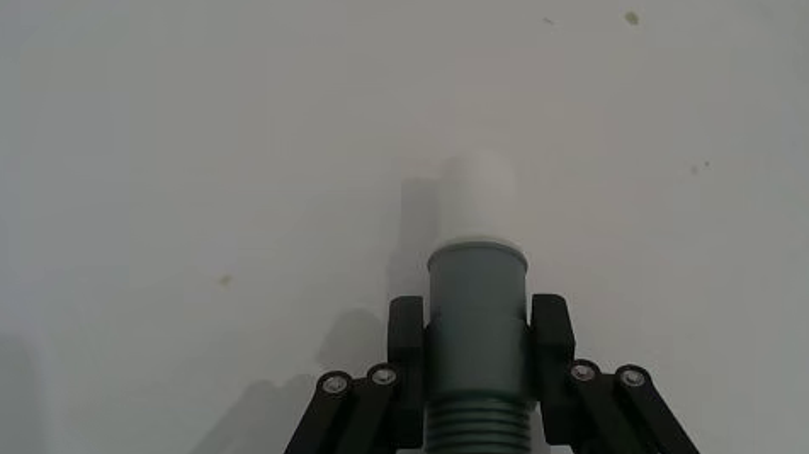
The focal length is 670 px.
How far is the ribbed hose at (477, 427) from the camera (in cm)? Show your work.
Physical size ≈ 2.2 cm
Endpoints: (427, 427), (529, 427)
Apparent size = 529 - 427 = 102 px
Depth = focal length × physical size / apparent size = 670 × 2.2 / 102 = 14.5 cm
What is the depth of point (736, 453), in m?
0.146
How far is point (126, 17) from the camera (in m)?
0.164
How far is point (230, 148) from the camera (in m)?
0.154
